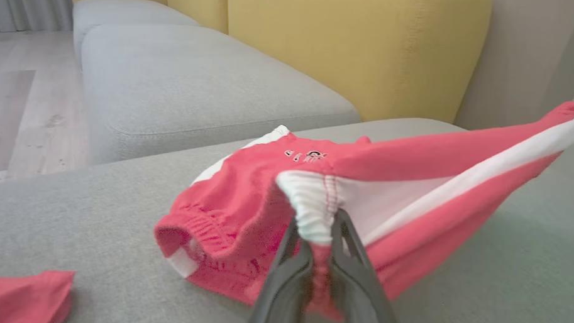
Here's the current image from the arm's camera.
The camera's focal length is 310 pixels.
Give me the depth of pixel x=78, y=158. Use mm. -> 1074 mm from the camera.
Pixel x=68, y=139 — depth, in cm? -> Its depth is about 119.4 cm.
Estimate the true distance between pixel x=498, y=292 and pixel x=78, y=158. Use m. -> Around 1.210 m, point to point.
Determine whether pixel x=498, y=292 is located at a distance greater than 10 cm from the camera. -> yes
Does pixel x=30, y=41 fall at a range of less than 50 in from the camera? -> no
